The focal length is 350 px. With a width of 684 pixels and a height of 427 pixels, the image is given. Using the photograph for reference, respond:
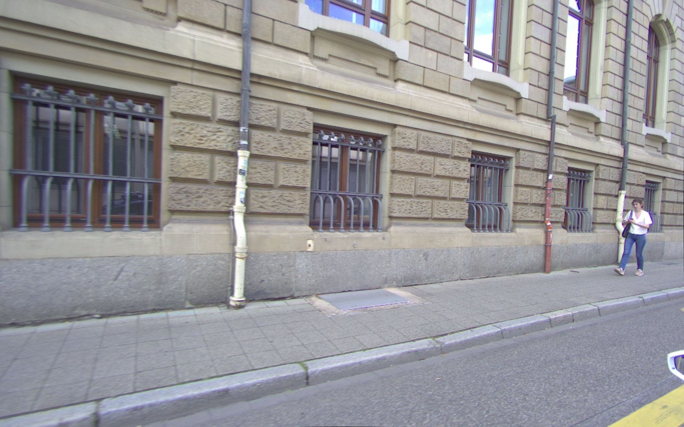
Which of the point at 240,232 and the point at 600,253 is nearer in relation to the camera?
the point at 240,232

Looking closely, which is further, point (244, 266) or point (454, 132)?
point (454, 132)

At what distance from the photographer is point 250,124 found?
4889 mm

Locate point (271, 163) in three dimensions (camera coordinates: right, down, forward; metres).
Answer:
(-1.05, -0.72, 5.01)

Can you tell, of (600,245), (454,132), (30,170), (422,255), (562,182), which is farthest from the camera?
(600,245)

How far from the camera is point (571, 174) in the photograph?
9399mm

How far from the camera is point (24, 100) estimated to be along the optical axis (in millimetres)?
3928

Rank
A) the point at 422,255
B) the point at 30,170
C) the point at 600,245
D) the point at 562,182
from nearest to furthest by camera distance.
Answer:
1. the point at 30,170
2. the point at 422,255
3. the point at 562,182
4. the point at 600,245

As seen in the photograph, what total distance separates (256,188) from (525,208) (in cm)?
625

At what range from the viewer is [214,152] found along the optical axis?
15.3ft

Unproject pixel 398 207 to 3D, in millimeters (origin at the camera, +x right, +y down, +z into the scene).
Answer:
(954, -142, 6180)

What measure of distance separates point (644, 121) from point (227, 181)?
14.5m

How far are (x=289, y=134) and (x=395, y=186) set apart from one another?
2.08m

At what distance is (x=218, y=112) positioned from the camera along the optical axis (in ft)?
15.0

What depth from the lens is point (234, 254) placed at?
4692 millimetres

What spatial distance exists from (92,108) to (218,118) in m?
1.41

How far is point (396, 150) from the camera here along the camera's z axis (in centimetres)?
613

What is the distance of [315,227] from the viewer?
5.40m

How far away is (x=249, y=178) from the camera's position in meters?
4.84

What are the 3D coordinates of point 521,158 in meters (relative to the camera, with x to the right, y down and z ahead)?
(3.98, -1.25, 7.88)

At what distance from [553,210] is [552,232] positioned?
1.75ft

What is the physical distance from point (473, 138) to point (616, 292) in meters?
3.79
